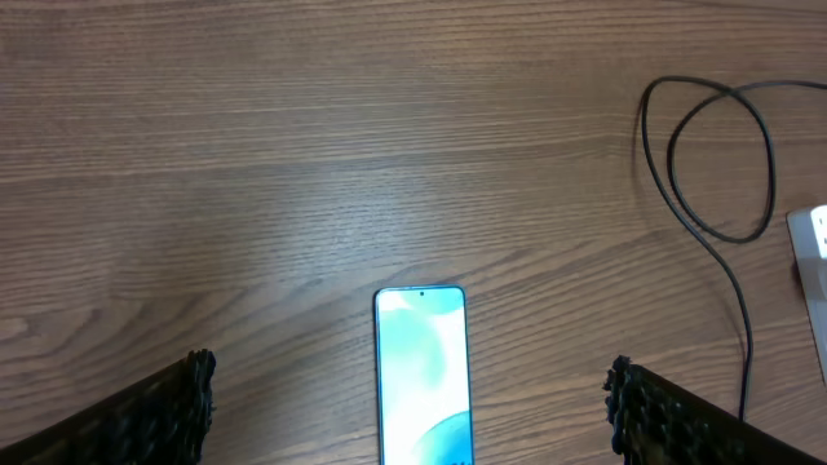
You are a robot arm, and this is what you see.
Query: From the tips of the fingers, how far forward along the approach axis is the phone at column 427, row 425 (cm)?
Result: 15.8
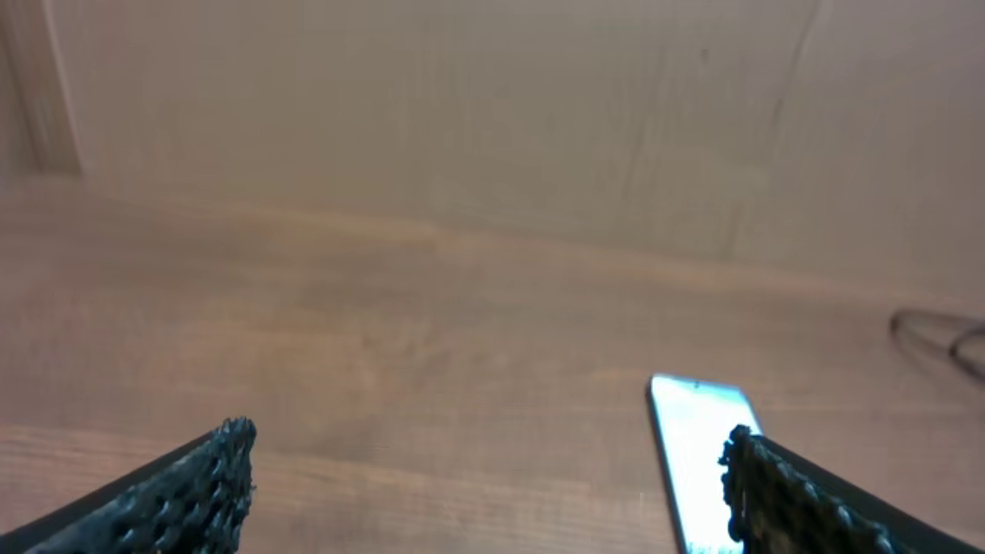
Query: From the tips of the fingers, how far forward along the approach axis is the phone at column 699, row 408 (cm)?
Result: 21.7
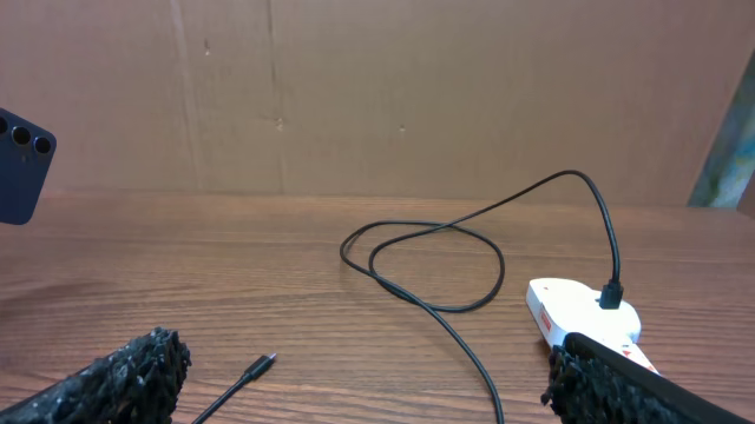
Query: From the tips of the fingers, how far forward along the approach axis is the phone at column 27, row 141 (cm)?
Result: 20.6
